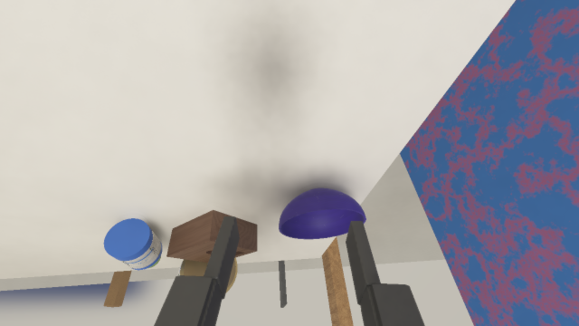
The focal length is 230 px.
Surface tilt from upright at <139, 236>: 0 degrees
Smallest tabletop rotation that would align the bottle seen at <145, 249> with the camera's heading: 15 degrees
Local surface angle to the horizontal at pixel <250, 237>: 90 degrees
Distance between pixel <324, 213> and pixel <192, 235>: 0.164m
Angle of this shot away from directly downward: 56 degrees
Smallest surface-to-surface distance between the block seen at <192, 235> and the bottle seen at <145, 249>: 0.014m
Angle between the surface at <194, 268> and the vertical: 0 degrees
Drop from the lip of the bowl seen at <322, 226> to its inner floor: 0.033m
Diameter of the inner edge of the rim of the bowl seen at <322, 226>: 0.089m
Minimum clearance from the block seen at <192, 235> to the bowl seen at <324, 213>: 0.066m
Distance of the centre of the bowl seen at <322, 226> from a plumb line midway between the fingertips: 0.127m
